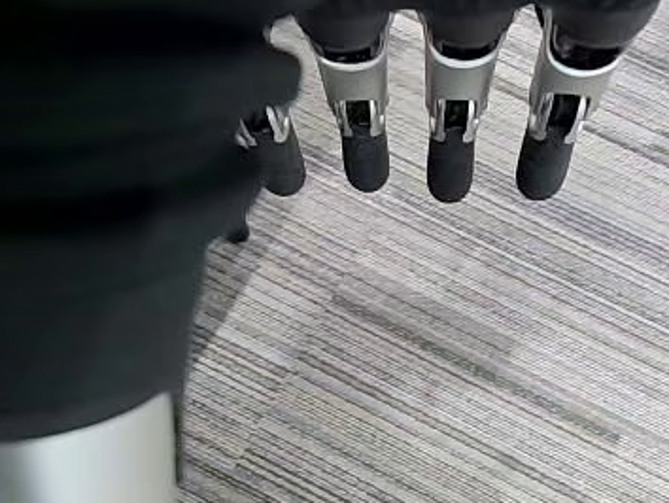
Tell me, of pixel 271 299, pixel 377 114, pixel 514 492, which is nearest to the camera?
pixel 377 114

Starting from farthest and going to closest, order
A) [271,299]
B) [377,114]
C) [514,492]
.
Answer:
[271,299] > [514,492] > [377,114]

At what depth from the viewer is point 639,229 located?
0.65 metres

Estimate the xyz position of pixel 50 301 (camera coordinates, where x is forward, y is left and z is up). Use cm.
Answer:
(6.3, 2.8, -0.5)

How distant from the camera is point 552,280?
0.63 meters

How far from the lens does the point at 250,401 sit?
59.4 cm

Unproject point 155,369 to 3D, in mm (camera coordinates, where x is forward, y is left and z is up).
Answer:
(75, 22, -15)

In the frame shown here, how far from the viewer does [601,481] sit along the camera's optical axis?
0.54 m

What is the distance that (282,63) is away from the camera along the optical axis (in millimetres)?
72

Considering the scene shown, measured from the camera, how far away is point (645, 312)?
60.7cm

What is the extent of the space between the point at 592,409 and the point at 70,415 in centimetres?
59.5

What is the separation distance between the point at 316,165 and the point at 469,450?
1.167 ft

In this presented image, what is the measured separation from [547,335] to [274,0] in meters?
0.59

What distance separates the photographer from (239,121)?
7.2 cm

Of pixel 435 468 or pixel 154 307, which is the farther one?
pixel 435 468

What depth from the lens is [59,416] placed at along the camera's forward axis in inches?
2.70

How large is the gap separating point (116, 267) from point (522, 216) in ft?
2.10

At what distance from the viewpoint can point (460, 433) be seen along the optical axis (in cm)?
56.8

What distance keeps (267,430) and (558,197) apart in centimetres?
40.7

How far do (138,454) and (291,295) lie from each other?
0.56 metres

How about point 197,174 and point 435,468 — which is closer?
point 197,174

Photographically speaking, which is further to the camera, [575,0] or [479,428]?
[479,428]

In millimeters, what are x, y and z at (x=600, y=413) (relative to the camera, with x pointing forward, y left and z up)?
(567, -268, -163)
